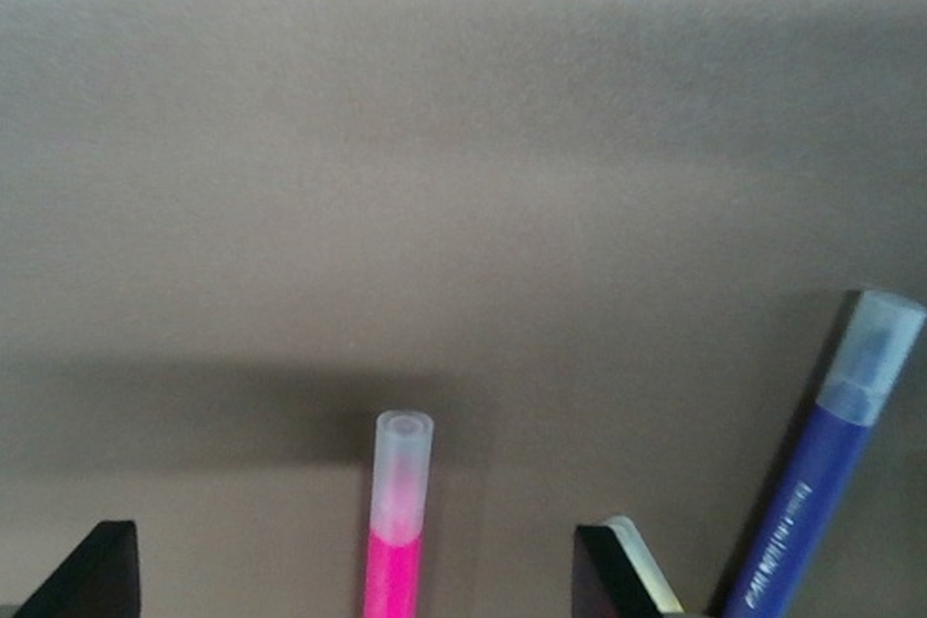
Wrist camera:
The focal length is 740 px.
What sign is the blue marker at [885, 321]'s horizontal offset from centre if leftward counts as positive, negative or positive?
negative
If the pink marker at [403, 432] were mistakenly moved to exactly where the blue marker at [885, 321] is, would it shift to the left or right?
right
